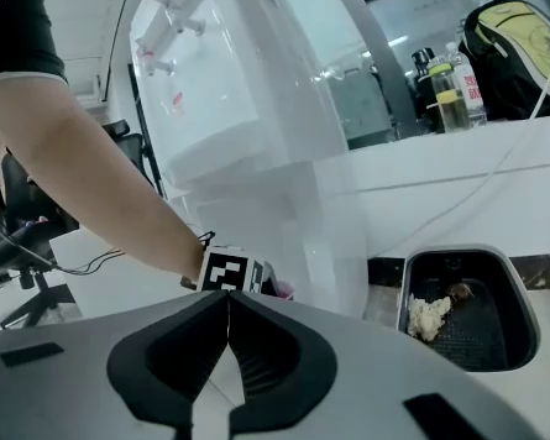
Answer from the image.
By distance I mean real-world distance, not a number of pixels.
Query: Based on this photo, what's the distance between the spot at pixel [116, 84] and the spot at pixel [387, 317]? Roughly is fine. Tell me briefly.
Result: Around 3.4 metres.
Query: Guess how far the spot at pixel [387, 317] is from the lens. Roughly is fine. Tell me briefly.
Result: Its depth is about 0.4 metres.
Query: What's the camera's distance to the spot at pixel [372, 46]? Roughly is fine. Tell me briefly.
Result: It's roughly 0.5 metres from the lens.
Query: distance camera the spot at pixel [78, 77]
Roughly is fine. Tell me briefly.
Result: It's about 1.4 metres away.
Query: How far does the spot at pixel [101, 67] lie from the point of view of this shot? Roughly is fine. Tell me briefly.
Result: The spot at pixel [101, 67] sits about 1.5 metres away.
